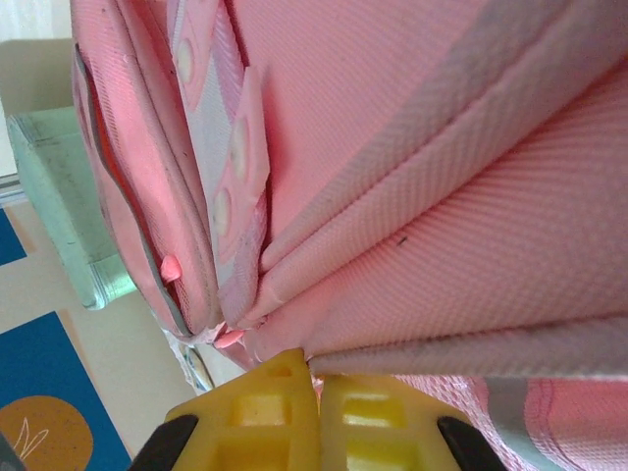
The point at (21, 32) to the point at (231, 444), how far? In cm, please. About 56.8 cm
Roughly how much farther back than the point at (419, 272) is the point at (103, 283)? In cm, please. About 39.8 cm
Say whether the point at (415, 244) sits closer to the lens than the point at (21, 32) does. Yes
Work out how far the point at (419, 272) is from the point at (415, 244). In cm, please. About 0.5 cm
Tell me the distance from the viewpoint to the point at (93, 427). In cm, please. About 63.7 cm
I'm trying to figure out if the point at (154, 110) or the point at (231, 444) is closer to the camera. Which? The point at (231, 444)
Find the distance between the point at (93, 427) and the point at (154, 110). In cm, please. About 65.4 cm
